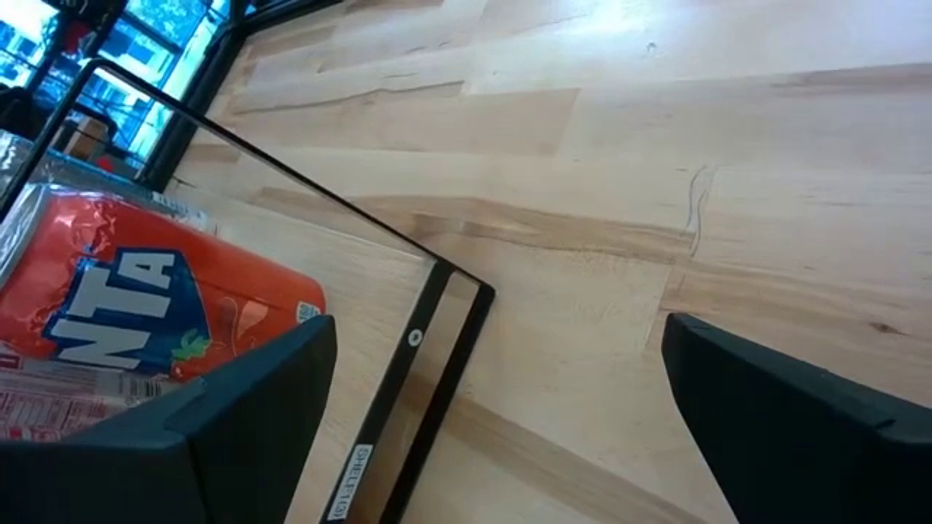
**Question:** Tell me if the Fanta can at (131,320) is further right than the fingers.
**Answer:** Nope.

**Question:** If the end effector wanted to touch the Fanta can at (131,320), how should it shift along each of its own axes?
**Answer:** 135 mm to the left, 26 mm down and 60 mm forward.

